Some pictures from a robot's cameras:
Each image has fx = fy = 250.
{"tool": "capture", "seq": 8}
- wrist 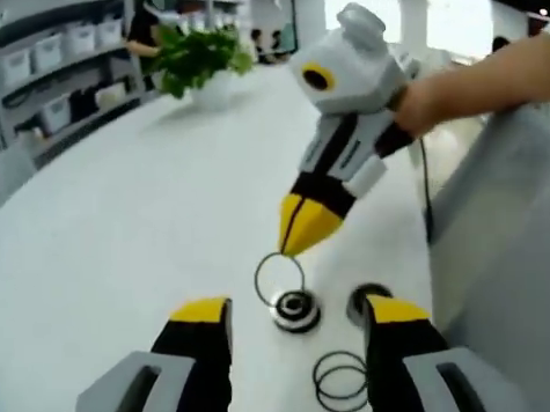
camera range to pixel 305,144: 19 inches
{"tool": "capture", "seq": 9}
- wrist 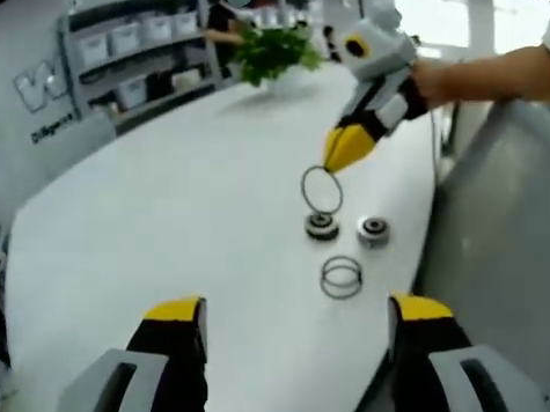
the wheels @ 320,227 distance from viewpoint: 12 inches
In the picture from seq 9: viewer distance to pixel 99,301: 11 inches
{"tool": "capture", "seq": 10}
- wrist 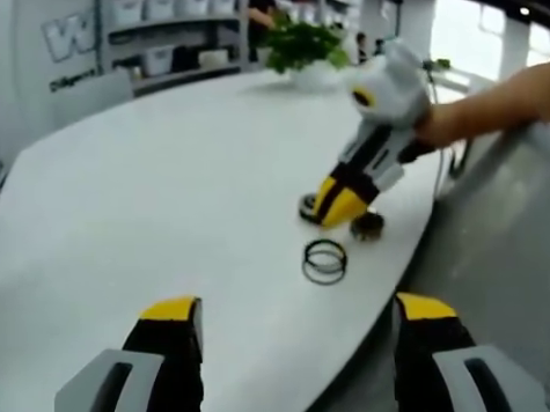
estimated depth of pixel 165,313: 4 inches
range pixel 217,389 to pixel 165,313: 5 inches
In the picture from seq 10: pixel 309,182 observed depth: 15 inches
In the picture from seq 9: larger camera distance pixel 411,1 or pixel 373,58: pixel 411,1
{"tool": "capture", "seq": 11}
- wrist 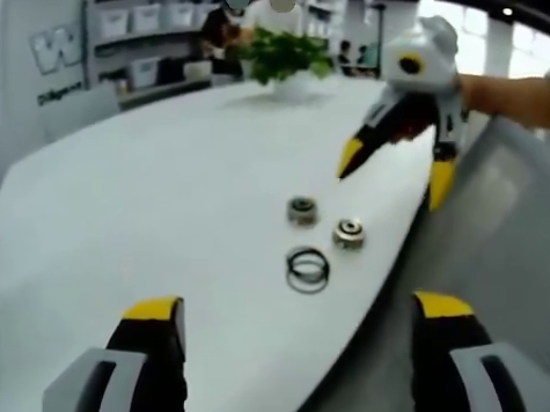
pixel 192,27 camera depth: 69 inches
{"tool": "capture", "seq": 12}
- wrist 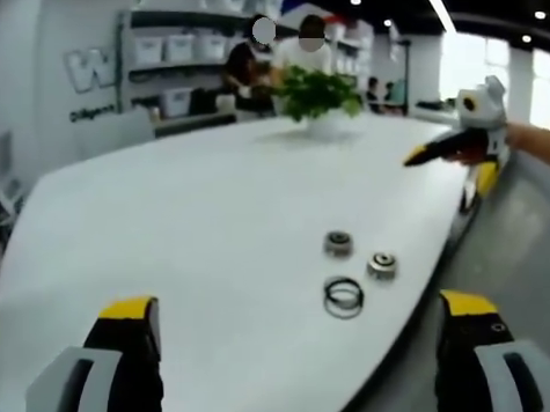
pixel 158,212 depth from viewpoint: 18 inches
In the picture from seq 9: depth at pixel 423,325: 3 inches
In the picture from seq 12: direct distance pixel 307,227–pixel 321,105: 25 inches
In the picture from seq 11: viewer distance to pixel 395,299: 9 inches
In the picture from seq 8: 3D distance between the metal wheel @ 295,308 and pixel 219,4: 158 inches
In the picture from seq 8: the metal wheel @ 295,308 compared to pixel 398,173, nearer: the metal wheel @ 295,308
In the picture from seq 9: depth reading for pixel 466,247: 9 inches
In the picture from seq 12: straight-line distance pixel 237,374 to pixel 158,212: 14 inches
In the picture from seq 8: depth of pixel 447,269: 9 inches
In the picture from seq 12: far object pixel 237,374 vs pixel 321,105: pixel 321,105
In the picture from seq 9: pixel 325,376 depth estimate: 7 inches
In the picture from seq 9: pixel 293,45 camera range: 29 inches
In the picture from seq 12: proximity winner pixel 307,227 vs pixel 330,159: pixel 307,227
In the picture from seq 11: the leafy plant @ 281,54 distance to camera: 30 inches
